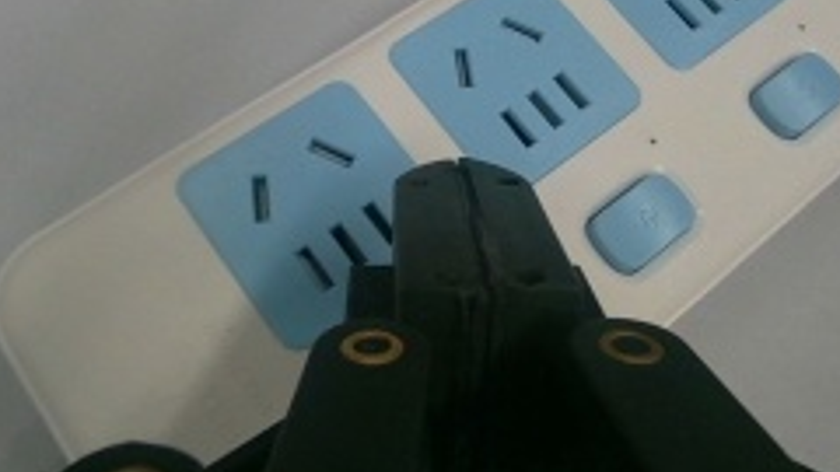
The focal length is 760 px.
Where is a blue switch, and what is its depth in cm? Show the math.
Pixel: (645, 218)
Edges: (619, 195), (663, 249)
Size in pixels = √((663 - 619)² + (249 - 195)²) = 70 px
Physical size ≈ 1.1 cm
Depth = focal length · physical size / size in pixels = 760 · 1.1 / 70 = 11.9 cm
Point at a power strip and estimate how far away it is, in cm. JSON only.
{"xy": [659, 61], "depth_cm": 13.8}
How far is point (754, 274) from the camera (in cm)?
15.8
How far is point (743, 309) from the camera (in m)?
0.155
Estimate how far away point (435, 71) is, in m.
0.133
